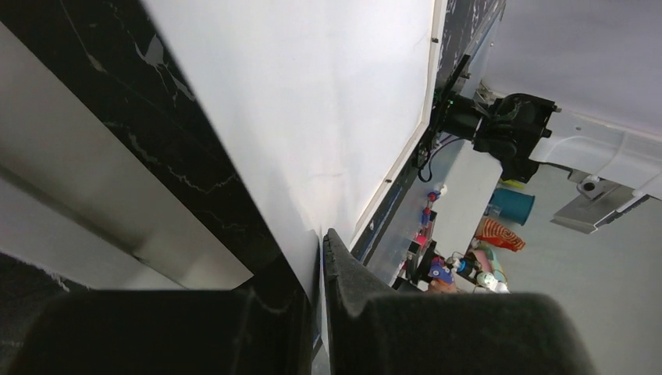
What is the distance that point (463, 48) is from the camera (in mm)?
518

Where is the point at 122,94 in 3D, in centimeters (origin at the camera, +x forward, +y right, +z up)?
(11.1, -6.7, 3.2)

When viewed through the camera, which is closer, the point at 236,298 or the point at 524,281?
the point at 236,298

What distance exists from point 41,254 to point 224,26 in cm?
9.9

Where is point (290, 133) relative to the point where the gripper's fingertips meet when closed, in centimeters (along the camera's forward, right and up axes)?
(3.4, -1.6, 4.9)

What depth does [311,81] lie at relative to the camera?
18.6 cm

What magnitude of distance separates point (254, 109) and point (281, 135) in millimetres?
27

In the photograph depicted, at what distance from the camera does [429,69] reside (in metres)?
0.382

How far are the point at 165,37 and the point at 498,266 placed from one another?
2638 mm

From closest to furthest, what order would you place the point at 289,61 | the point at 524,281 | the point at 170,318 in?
the point at 170,318 → the point at 289,61 → the point at 524,281

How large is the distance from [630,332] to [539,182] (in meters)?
1.179

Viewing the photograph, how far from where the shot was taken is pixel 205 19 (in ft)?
0.381

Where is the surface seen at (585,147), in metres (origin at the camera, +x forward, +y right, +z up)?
(0.432, 0.337, 0.057)

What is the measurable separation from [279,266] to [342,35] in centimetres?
15.4

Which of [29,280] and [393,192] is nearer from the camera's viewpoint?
[29,280]

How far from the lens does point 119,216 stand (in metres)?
0.128

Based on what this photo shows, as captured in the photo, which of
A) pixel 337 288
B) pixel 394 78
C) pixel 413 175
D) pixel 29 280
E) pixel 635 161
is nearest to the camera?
pixel 337 288

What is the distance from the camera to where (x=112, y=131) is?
11.3 cm

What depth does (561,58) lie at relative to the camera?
668 millimetres

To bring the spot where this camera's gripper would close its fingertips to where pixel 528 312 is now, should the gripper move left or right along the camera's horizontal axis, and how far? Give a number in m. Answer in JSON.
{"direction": "right", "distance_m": 0.022}

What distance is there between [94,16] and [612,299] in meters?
3.099

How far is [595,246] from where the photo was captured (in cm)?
246.3

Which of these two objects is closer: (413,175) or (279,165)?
(279,165)

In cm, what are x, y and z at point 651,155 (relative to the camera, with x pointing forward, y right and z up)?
(40.7, 39.8, 4.3)

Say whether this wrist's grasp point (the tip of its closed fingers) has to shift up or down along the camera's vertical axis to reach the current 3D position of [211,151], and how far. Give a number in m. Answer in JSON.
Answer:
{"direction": "up", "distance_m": 0.036}

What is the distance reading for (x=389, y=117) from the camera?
1.113ft

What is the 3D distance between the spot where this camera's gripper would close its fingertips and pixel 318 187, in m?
0.083
